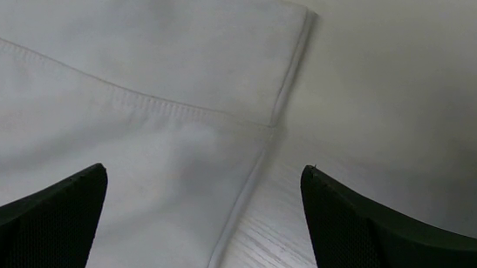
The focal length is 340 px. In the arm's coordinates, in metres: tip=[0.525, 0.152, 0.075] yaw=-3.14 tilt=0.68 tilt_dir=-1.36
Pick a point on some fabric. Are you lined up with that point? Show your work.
Fabric: at (81, 54)
Spot straight below the gripper: (221, 141)
Error right in the image ≈ -0.085 m
Error up in the image ≈ 0.050 m
Image right, in the arm's axes = (cos(yaw), sin(yaw)) = (cos(-3.14), sin(-3.14)) = (-1.000, -0.002)
Image up, in the arm's axes = (-sin(yaw), cos(yaw)) = (0.002, -1.000)
Move = error right × image right + error up × image up = -0.085 × (-1.000, -0.002) + 0.050 × (0.002, -1.000) = (0.085, -0.050) m
Target = tip + move = (0.525, 0.152) + (0.085, -0.050) = (0.610, 0.102) m
Distance to move = √(0.085² + (-0.050)²) = 0.099 m
Lined up (within 0.02 m)? 0.099 ≥ 0.02, so no
